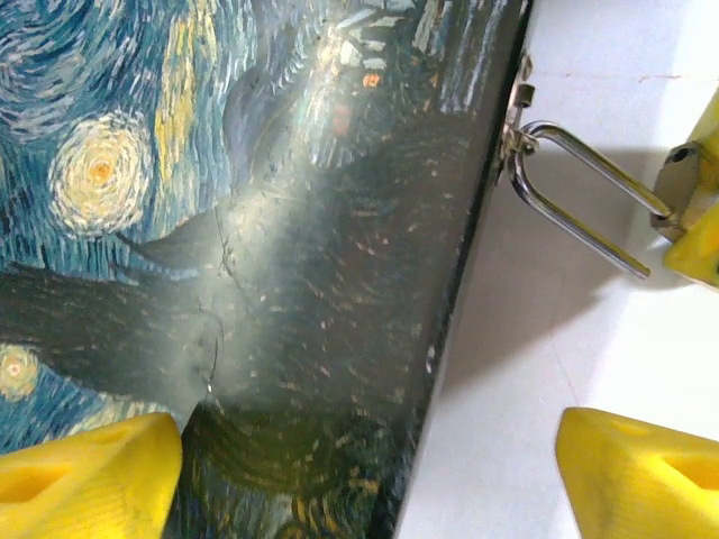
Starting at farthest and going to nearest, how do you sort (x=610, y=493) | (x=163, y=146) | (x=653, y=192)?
1. (x=653, y=192)
2. (x=163, y=146)
3. (x=610, y=493)

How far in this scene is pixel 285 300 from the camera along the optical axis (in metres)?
0.089

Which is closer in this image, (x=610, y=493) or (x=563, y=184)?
(x=610, y=493)

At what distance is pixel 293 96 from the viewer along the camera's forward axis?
91mm

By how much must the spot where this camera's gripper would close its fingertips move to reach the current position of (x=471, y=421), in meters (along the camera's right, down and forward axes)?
(0.039, 0.021, 0.066)

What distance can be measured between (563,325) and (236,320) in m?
0.116

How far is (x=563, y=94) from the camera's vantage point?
16.1cm

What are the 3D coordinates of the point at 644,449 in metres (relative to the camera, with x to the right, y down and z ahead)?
(0.046, 0.029, 0.071)

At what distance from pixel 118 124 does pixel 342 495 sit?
0.310 feet

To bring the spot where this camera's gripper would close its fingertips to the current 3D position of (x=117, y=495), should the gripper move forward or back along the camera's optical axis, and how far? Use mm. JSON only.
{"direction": "back", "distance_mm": 22}

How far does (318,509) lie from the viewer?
85 millimetres

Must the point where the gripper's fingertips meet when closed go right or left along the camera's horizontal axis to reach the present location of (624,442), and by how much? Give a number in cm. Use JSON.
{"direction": "right", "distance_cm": 4.2}

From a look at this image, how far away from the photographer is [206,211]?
0.095 metres

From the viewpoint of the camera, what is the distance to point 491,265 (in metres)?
0.163

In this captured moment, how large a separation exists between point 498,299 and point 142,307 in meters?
0.118

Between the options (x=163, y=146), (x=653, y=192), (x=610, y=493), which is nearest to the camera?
(x=610, y=493)

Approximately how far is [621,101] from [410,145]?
0.115m

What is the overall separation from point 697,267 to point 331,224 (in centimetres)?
10.1

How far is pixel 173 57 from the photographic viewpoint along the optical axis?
0.323 ft

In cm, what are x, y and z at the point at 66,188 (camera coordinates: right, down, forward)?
(-7.0, -1.9, 10.4)

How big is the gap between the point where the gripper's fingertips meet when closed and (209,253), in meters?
0.051

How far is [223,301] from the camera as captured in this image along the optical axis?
0.093 meters

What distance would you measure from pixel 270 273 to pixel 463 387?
3.95 inches

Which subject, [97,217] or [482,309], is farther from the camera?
[482,309]

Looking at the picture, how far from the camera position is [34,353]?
0.104 meters

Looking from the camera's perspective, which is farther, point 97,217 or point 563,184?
point 563,184

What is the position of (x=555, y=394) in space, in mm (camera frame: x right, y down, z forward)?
(68, 44, 153)
